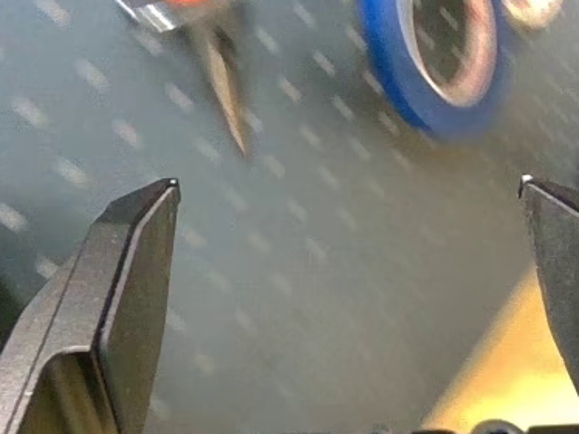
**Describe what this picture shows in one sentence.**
A wrist or gripper camera looks down between two dark gripper fingers at a grey surface with pale flecks, with a roll of blue tape, a pointed object and a yellow area partly in view.

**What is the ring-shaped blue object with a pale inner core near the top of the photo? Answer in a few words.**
A roll of tape

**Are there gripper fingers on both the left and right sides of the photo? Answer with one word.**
Yes

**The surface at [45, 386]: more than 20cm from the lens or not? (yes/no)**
no

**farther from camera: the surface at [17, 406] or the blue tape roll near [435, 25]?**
blue tape roll near [435, 25]

